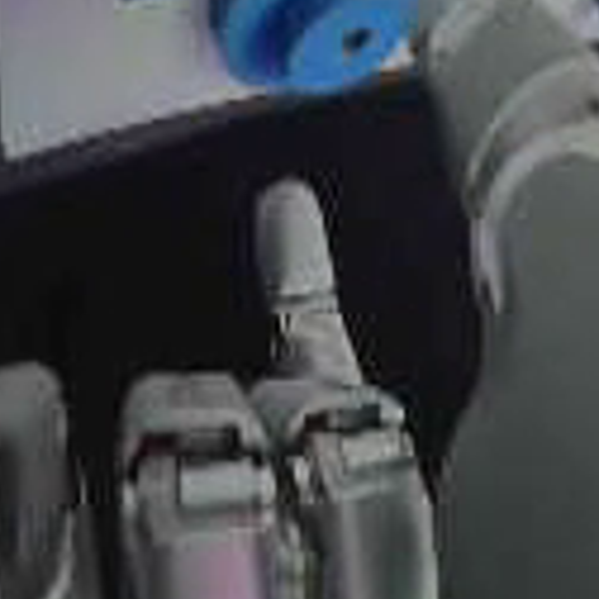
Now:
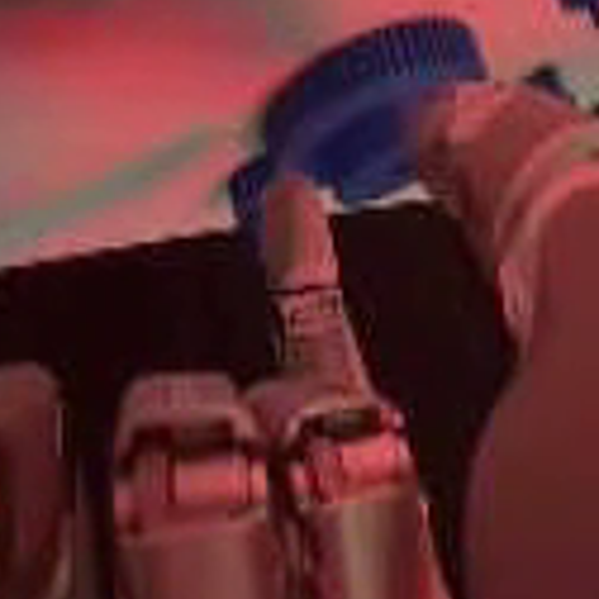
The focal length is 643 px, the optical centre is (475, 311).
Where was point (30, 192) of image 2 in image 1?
out of view
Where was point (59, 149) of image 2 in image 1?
out of view
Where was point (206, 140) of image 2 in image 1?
out of view
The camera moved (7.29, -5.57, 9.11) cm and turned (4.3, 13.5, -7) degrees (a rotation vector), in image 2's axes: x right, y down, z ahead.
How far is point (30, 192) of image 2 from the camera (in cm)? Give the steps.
Same point in image 1: out of view, so can't triangulate
Estimated depth ≈ 12.5 cm
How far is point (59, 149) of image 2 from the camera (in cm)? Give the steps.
Same point in image 1: out of view, so can't triangulate
Estimated depth ≈ 11.6 cm
